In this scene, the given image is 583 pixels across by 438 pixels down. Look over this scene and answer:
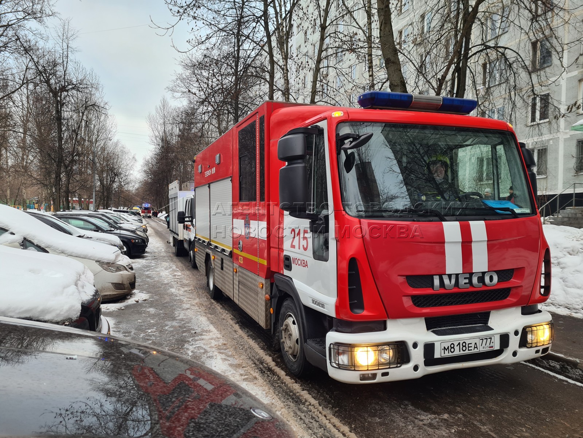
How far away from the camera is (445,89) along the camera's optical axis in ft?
41.7

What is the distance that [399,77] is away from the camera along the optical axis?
8.96m

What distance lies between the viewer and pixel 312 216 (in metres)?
3.55

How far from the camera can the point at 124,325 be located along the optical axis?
6227 mm

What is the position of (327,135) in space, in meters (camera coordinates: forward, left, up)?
(3.44, -0.31, 0.70)

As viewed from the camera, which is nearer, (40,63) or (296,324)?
(296,324)

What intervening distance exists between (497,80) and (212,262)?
9.44m

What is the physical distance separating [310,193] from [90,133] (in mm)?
37408

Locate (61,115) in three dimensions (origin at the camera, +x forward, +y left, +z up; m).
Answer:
(23.31, 13.24, 5.97)

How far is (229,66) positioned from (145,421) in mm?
14612

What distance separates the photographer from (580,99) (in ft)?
54.4

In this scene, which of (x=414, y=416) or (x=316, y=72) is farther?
(x=316, y=72)

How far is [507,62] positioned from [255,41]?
8.39m

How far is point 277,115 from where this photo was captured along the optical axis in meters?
4.64

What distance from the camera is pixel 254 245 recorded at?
514cm

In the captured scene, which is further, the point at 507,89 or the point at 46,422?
the point at 507,89

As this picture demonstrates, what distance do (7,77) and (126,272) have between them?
14.8 m

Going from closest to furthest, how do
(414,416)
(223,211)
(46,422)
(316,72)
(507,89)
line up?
(46,422), (414,416), (223,211), (507,89), (316,72)

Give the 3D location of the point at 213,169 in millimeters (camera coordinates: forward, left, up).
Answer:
(7773, 1494, 941)

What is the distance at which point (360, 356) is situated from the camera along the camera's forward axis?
3.02 metres

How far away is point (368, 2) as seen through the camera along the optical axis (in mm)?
11844

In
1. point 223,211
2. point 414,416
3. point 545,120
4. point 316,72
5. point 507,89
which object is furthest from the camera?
point 545,120

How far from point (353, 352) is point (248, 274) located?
270 cm
